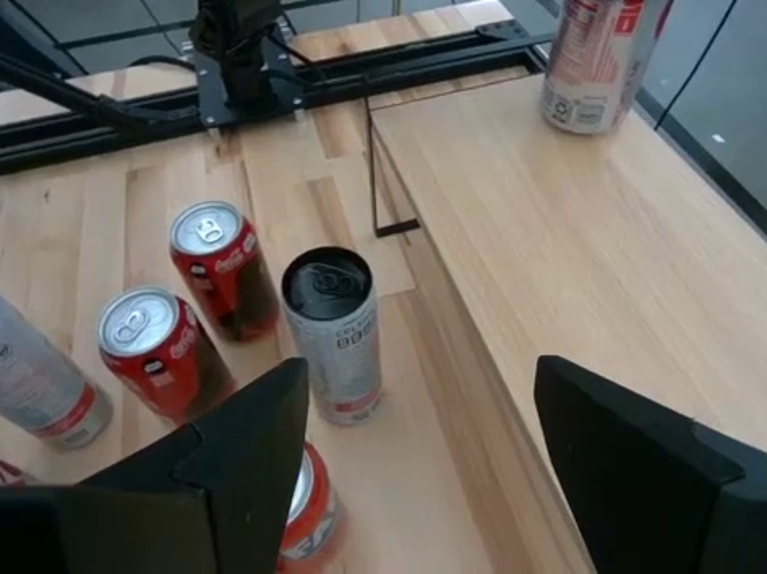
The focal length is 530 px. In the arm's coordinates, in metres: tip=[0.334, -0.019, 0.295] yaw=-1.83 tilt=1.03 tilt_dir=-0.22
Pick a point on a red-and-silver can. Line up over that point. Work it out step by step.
Red-and-silver can: pixel (612, 25)
Spot straight below the gripper: below the picture
Gap right in the picture ≈ 0.132 m
Gap up in the picture ≈ 0.278 m
Picture right, in the arm's axes = (cos(yaw), sin(yaw)) = (cos(-1.83), sin(-1.83)) = (-0.256, -0.967)
Picture up, in the arm's axes = (-sin(yaw), cos(yaw)) = (0.967, -0.256)
Move = gap right × picture right + gap up × picture up = 0.132 × (-0.256, -0.967) + 0.278 × (0.967, -0.256) = (0.235, -0.199) m
New position = tip + move = (0.334, -0.019) + (0.235, -0.199) = (0.569, -0.218) m
Length of the move = √(0.235² + (-0.199)²) = 0.308 m
Already lined up (within 0.02 m)? 0.308 ≥ 0.02, so no
